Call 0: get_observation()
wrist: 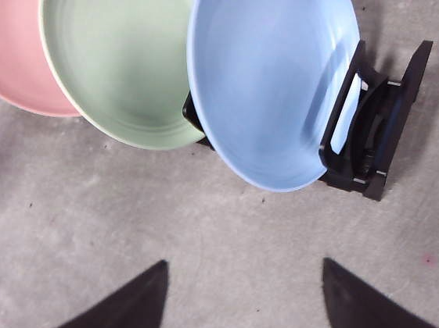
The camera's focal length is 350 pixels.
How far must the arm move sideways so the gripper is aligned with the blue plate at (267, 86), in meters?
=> 0.020 m right
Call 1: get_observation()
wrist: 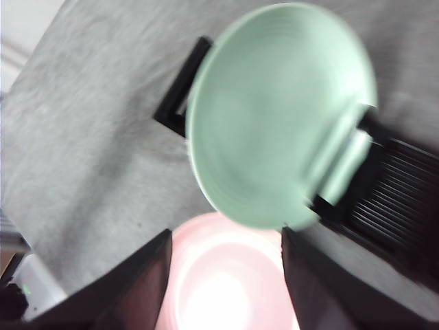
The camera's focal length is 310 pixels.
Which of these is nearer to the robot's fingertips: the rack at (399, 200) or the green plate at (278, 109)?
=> The green plate
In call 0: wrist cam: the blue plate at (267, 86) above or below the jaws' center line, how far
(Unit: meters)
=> 0.043 m up
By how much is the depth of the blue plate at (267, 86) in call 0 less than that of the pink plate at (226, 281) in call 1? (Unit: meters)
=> 0.054 m
